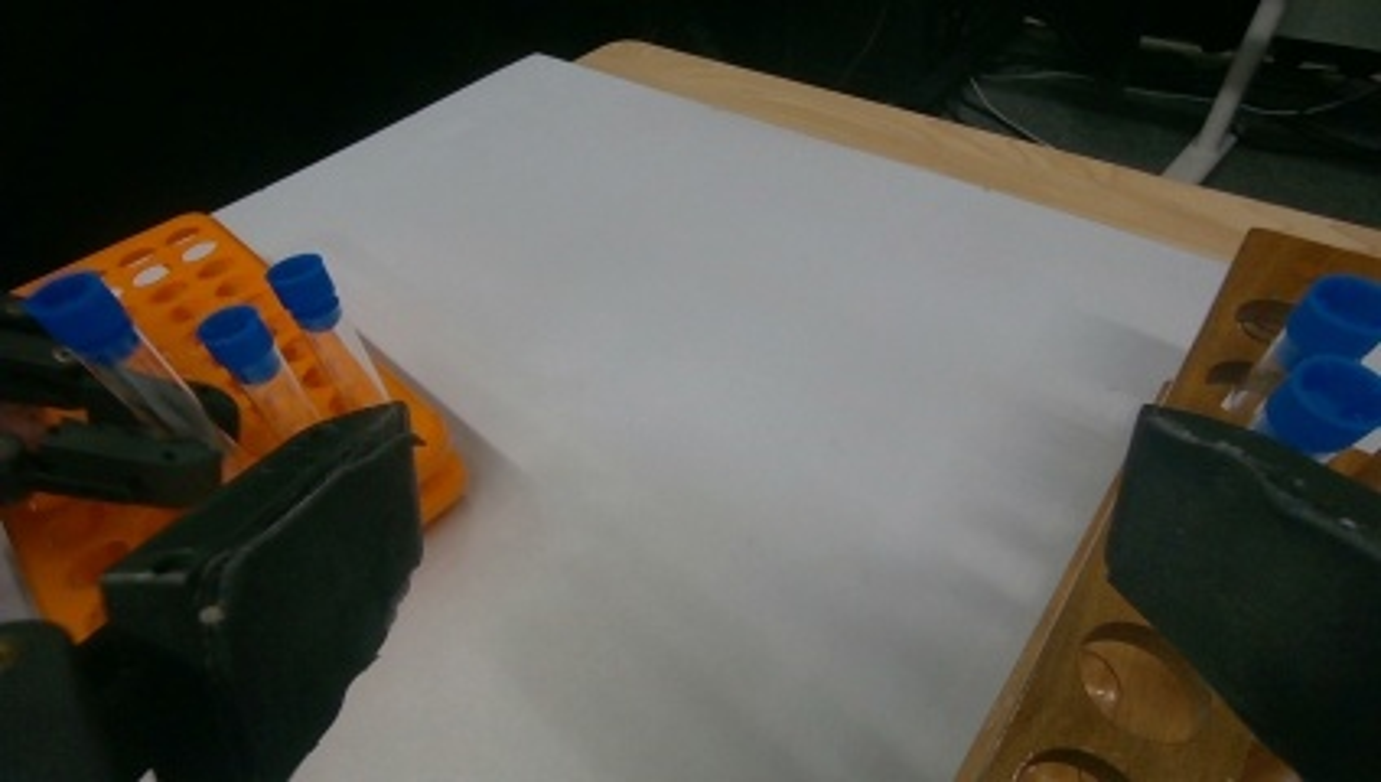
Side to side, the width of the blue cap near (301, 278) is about 1.4 centimetres.
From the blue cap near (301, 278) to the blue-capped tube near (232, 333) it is 2.4 centimetres.
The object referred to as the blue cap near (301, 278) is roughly 2.2 centimetres long.
